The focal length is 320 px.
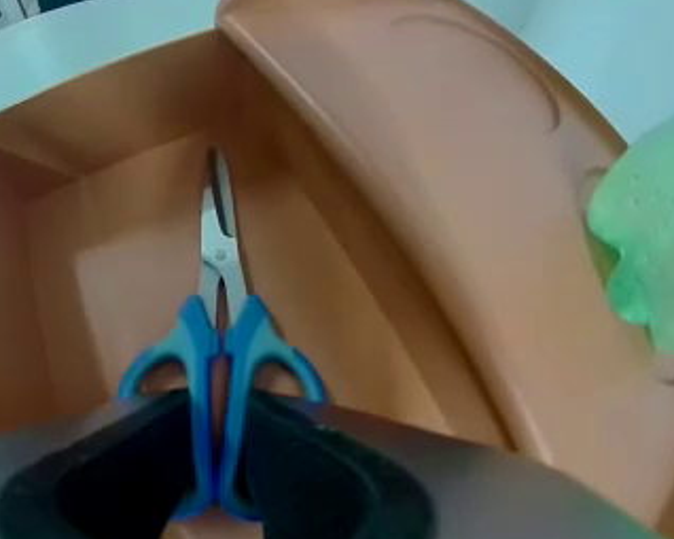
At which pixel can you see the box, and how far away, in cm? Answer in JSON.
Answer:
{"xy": [20, 274], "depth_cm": 8.7}

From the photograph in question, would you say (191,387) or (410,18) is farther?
(410,18)

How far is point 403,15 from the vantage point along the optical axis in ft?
0.432

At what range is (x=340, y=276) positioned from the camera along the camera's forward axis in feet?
0.445

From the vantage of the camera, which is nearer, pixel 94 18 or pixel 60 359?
pixel 60 359

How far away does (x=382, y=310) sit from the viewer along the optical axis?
131mm

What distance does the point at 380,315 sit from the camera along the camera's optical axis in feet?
0.434

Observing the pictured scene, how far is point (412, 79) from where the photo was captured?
0.358ft

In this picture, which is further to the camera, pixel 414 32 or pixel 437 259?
pixel 414 32

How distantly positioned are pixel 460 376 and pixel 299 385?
0.058 metres

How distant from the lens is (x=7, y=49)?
0.472 ft

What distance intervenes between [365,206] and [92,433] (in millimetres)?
95

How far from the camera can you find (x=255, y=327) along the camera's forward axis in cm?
11.7

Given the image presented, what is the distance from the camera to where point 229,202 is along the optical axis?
133 mm

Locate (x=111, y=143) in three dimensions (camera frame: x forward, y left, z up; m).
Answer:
(0.115, 0.101, 0.059)

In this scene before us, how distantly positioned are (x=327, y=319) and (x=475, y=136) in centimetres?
8.3

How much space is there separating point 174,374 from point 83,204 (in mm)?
91

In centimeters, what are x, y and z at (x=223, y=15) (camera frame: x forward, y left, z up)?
(10.1, 3.8, 10.3)
